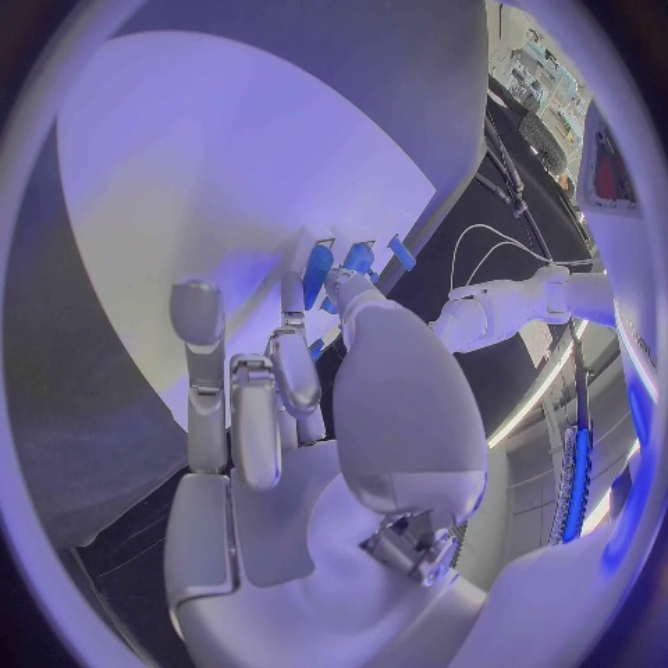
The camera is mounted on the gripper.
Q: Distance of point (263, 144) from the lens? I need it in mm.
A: 56
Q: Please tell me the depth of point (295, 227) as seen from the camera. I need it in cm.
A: 10.4
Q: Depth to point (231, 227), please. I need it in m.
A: 0.073
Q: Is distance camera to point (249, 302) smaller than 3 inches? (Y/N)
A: N.
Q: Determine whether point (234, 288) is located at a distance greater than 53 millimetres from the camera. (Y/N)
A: Y.
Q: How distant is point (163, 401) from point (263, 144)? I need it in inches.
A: 6.3
